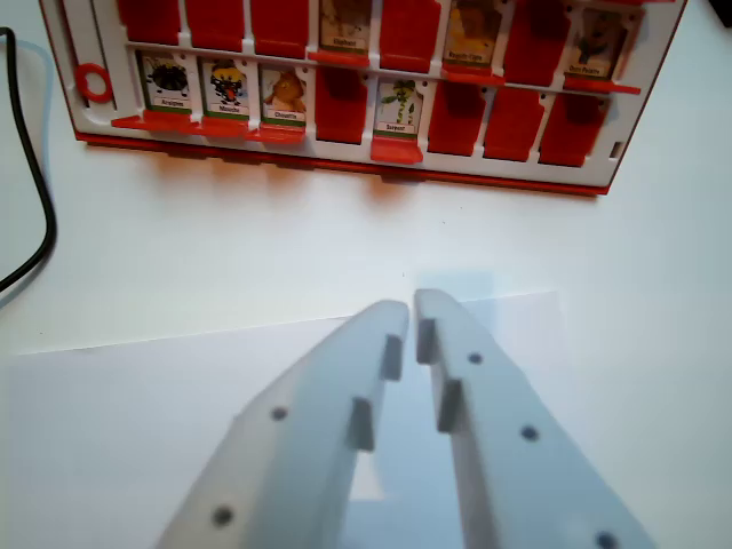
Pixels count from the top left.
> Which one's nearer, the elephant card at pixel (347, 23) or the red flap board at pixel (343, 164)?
elephant card
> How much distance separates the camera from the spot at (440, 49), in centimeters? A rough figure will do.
20
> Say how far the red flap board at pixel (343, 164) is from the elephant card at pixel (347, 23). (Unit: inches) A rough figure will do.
3
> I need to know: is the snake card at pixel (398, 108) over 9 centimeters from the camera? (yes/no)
Yes.
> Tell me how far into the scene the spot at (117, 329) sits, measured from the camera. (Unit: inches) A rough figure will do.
8
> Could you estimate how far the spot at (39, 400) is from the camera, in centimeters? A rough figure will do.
20
